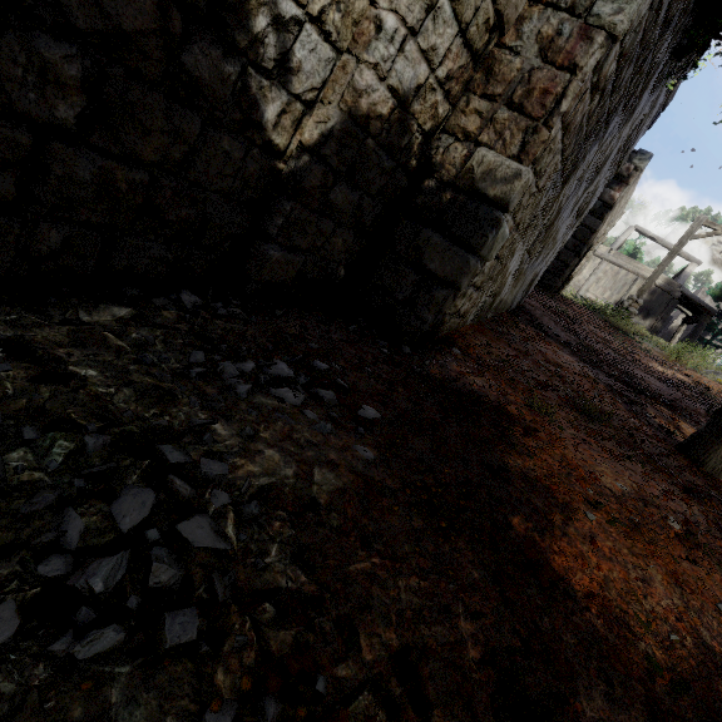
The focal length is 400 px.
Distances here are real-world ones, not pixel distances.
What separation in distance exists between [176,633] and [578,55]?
4.71 meters

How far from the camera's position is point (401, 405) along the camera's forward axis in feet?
9.69

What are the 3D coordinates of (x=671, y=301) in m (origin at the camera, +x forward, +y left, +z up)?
(25.04, -19.45, 3.74)

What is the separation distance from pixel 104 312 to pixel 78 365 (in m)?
0.60

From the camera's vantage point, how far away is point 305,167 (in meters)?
3.05

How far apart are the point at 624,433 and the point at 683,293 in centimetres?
2710

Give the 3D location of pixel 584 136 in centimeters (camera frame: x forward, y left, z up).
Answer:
(455, -256, 258)

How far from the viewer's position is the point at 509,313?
26.1 ft

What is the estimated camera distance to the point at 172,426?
1806mm

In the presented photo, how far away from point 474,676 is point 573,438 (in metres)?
2.81

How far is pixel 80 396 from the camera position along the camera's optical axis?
1.74 meters

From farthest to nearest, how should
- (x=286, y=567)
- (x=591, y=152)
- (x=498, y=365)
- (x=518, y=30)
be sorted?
(x=591, y=152) > (x=498, y=365) > (x=518, y=30) > (x=286, y=567)

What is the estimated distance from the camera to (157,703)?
106 centimetres

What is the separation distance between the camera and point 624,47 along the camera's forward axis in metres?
3.72

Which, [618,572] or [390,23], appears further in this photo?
[390,23]

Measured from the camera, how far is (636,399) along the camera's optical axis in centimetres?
625

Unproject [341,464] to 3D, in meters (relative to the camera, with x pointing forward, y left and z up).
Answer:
(2.07, 0.10, -0.53)

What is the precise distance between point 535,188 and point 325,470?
155 inches

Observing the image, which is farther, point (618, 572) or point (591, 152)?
point (591, 152)

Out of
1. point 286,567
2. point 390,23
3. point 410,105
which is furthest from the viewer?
point 410,105

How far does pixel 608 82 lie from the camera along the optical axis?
3.99m

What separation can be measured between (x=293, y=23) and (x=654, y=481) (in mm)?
4502

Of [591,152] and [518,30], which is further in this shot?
[591,152]
